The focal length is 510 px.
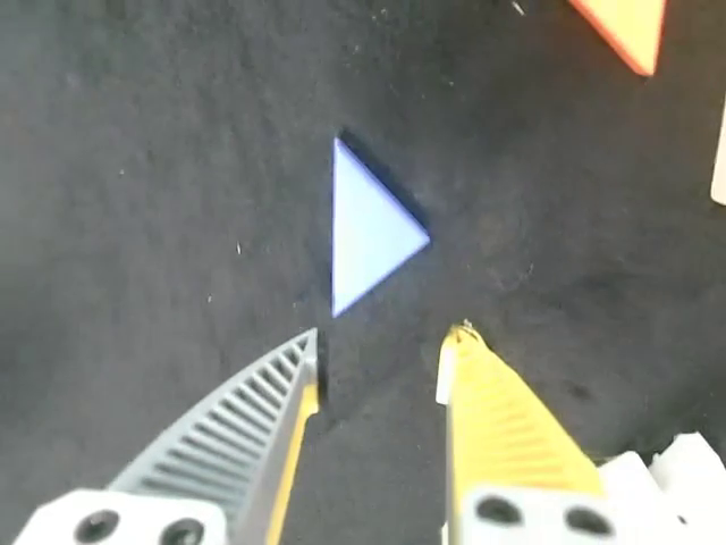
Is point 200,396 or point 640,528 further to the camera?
point 200,396

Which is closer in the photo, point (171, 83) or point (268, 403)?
point (268, 403)

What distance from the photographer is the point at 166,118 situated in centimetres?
16.7

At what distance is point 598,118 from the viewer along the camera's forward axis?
0.565 ft

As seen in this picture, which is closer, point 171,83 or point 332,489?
point 171,83

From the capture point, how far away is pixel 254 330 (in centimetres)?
20.5

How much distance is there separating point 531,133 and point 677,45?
0.166 feet

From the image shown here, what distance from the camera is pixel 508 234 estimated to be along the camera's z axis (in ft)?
0.62

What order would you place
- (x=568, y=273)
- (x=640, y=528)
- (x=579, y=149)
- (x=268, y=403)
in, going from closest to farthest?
1. (x=640, y=528)
2. (x=268, y=403)
3. (x=579, y=149)
4. (x=568, y=273)

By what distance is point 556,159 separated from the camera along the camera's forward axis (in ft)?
0.58

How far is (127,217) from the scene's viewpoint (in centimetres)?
18.1

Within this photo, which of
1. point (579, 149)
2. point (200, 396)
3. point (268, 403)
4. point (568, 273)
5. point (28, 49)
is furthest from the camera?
point (200, 396)

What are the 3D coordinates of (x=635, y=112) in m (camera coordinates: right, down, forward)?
(0.094, -0.051, 0.172)

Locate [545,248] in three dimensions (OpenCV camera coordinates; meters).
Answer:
(0.072, -0.007, 0.193)

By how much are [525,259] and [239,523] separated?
0.499 feet

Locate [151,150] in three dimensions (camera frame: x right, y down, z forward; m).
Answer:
(-0.066, -0.038, 0.171)

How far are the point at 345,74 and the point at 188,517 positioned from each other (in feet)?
0.44

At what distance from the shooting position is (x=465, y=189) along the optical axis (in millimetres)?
181

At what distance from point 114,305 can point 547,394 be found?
0.18 m

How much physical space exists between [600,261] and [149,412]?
0.19 meters

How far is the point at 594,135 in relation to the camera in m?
0.17

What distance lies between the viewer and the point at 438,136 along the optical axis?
172 millimetres

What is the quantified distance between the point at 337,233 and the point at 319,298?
28 millimetres
